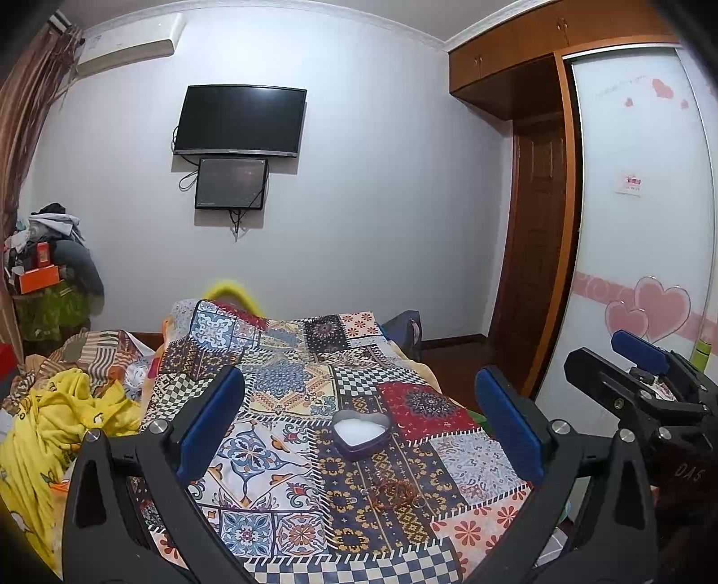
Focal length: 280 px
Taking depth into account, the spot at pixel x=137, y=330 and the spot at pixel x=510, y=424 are 193.0 centimeters apart.
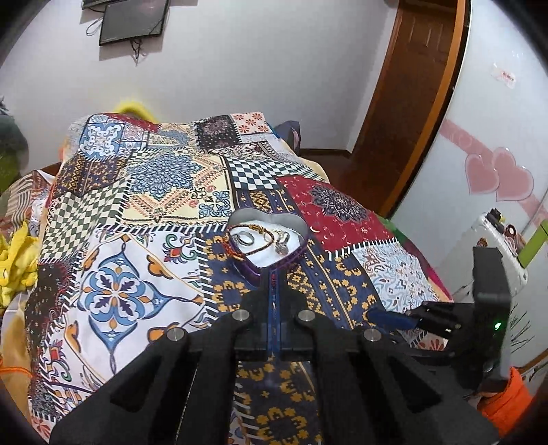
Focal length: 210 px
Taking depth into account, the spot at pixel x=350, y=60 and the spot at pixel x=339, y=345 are 204.0 centimeters apart.
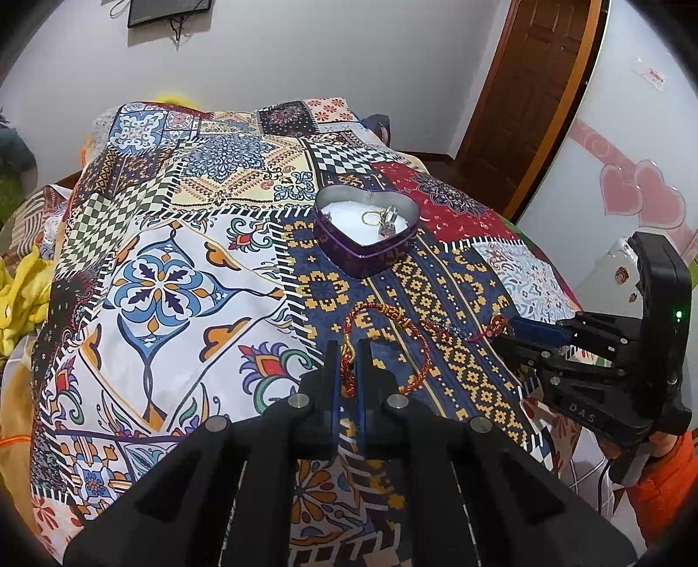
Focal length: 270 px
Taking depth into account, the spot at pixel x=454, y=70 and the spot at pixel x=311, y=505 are 217.4 centimeters apart.
